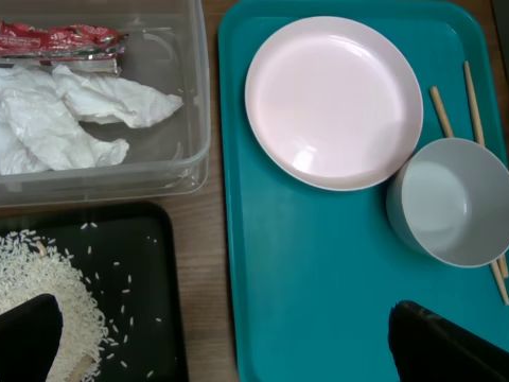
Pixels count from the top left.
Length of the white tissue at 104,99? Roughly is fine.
10 centimetres

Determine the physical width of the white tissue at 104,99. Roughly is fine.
4 centimetres

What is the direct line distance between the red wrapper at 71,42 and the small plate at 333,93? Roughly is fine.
26 centimetres

